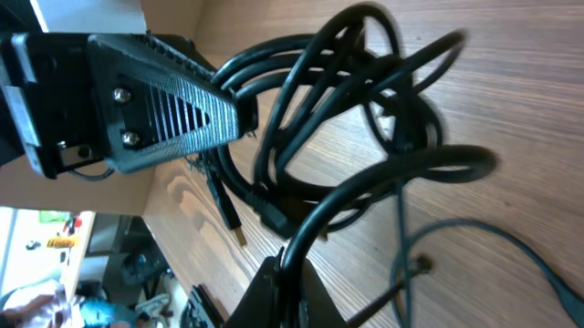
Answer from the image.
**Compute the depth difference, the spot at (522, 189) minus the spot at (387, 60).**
Approximately 15.7 cm

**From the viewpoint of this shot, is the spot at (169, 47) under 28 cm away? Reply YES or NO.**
YES

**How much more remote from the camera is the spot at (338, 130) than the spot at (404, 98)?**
Approximately 30.5 cm

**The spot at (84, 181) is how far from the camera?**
Approximately 76.9 cm

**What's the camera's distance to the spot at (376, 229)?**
Approximately 35.3 cm

